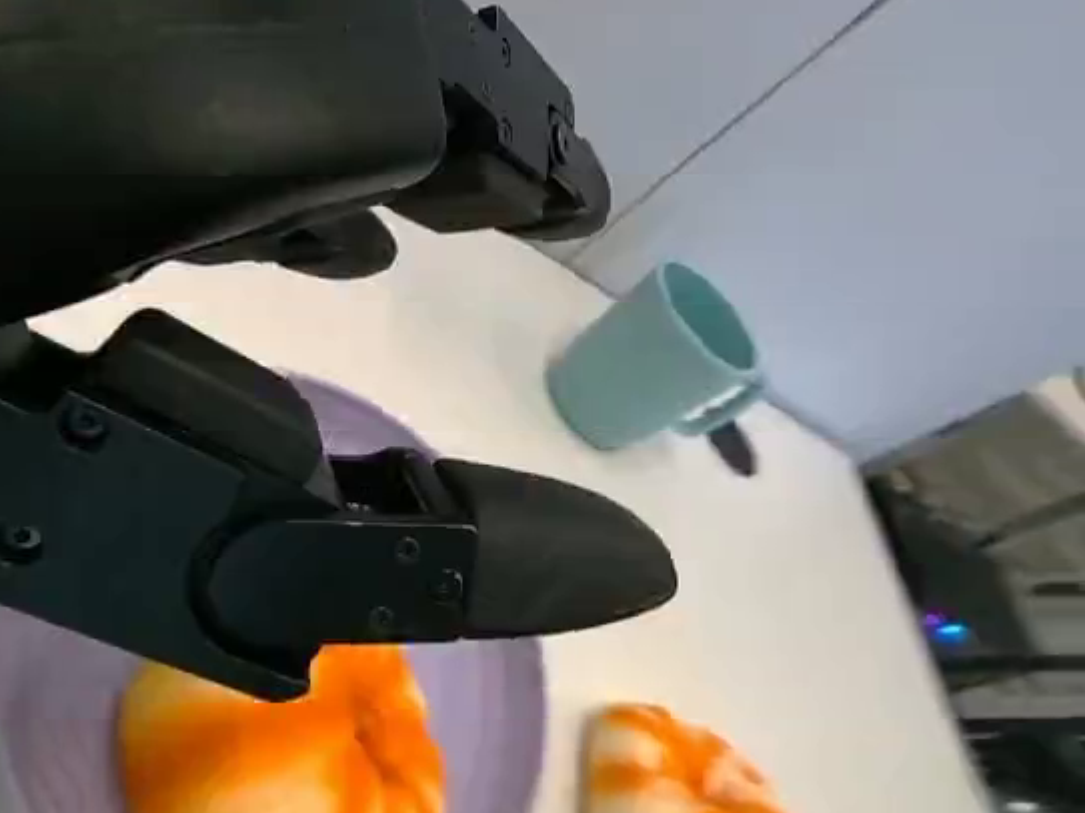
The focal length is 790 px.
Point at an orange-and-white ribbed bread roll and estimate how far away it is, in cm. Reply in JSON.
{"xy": [333, 767], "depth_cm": 21.2}
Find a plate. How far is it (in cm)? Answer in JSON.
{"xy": [57, 681], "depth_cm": 22.0}
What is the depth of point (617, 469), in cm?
47.3
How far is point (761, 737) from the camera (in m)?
0.41
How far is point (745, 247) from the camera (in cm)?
54.8
